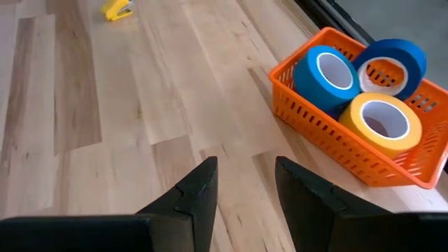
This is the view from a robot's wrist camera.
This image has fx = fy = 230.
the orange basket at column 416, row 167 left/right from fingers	15 centimetres right
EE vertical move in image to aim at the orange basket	down
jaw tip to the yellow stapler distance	32 centimetres
